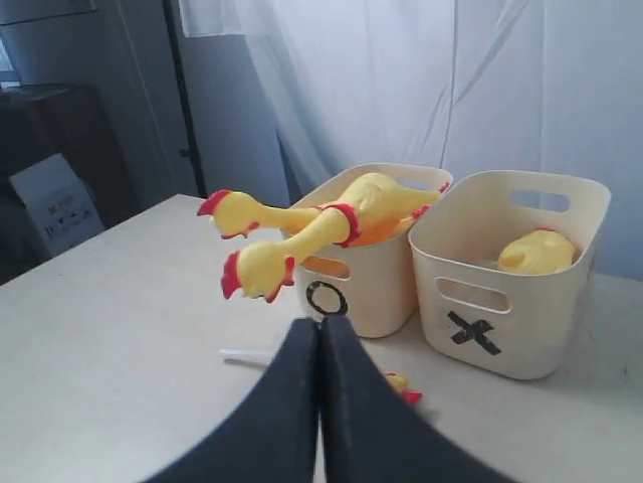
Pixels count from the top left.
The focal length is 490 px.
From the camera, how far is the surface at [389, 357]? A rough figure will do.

60 cm

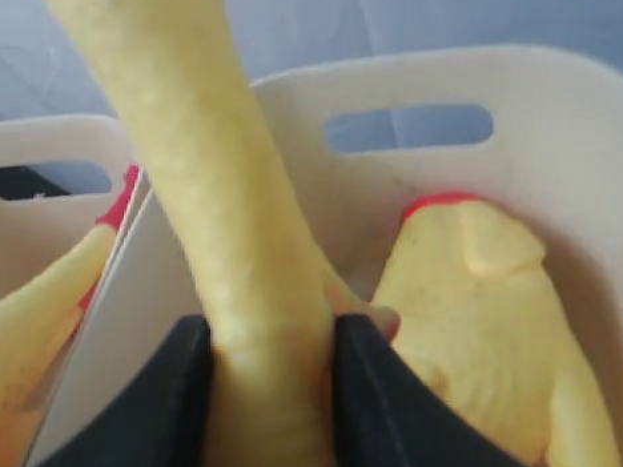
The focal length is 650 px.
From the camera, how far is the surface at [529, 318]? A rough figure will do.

26 cm

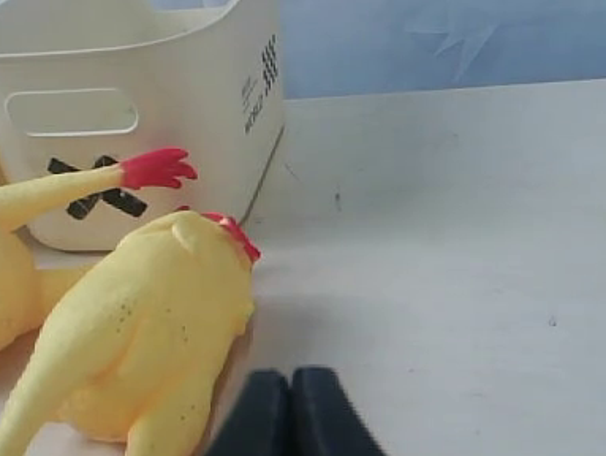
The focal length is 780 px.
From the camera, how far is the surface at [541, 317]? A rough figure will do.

41 cm

